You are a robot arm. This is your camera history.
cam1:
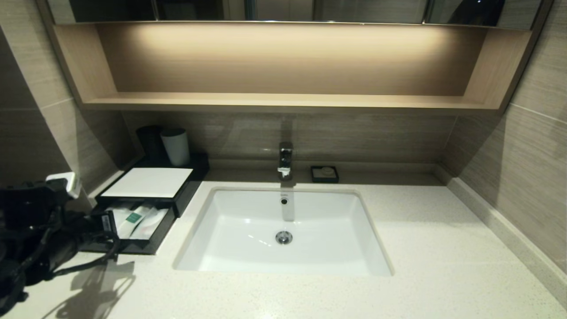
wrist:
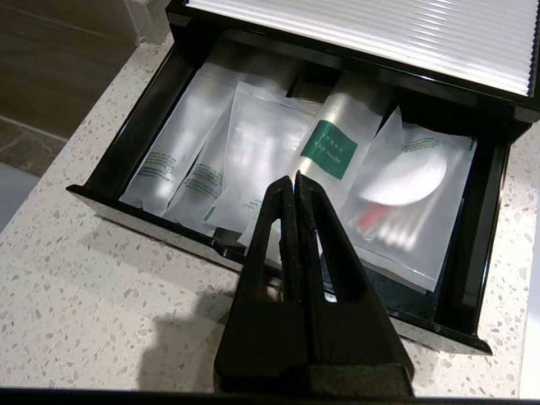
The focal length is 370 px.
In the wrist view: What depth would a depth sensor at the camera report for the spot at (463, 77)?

7.6 inches.

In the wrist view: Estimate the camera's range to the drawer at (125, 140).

8.1 inches.

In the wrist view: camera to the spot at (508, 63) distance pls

7.8 inches.

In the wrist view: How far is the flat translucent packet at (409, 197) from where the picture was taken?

8.3 inches.

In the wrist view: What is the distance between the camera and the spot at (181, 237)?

7.1 inches.

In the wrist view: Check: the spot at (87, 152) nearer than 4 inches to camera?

Nope.

